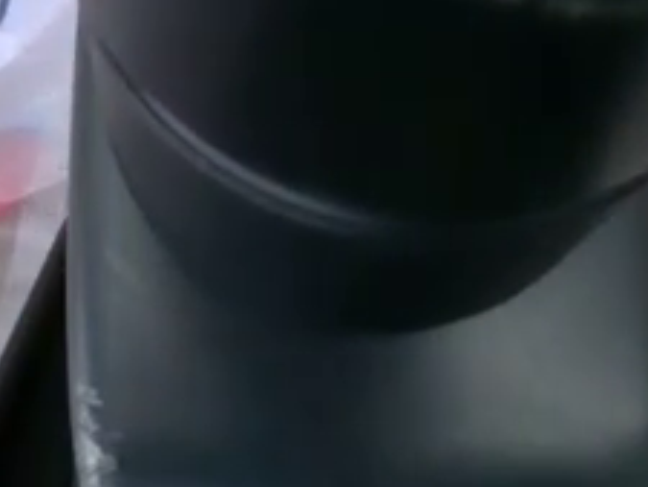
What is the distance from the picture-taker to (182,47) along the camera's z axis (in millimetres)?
47

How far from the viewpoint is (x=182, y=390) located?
0.210ft

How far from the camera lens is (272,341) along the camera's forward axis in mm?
66

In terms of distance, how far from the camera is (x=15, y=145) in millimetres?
145
